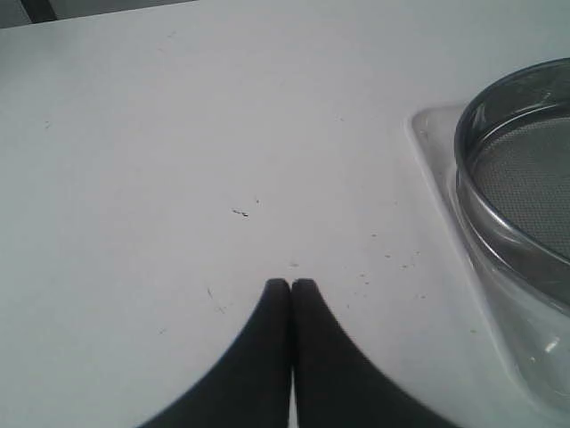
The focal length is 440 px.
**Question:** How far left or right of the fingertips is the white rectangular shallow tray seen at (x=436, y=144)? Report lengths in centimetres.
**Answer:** 11.9 centimetres to the right

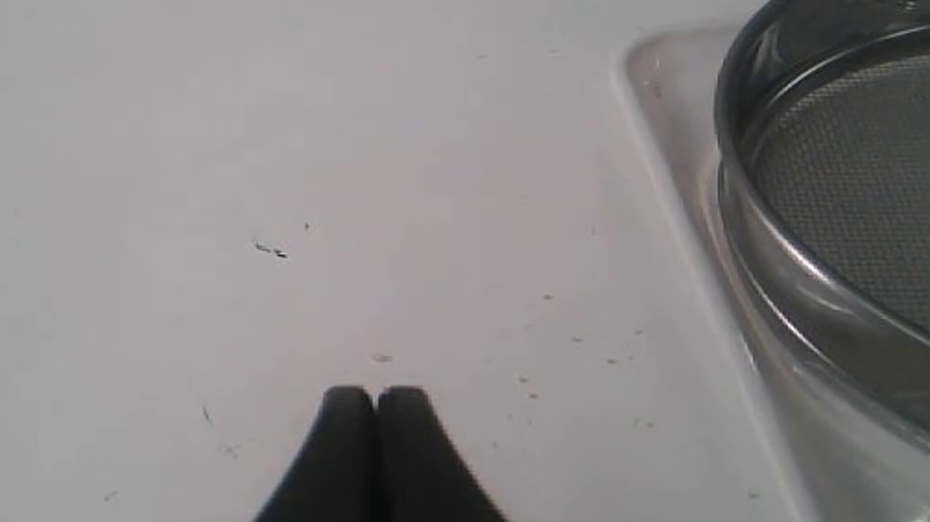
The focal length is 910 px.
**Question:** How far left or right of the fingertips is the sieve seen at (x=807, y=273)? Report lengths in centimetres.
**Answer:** 11.3 centimetres to the right

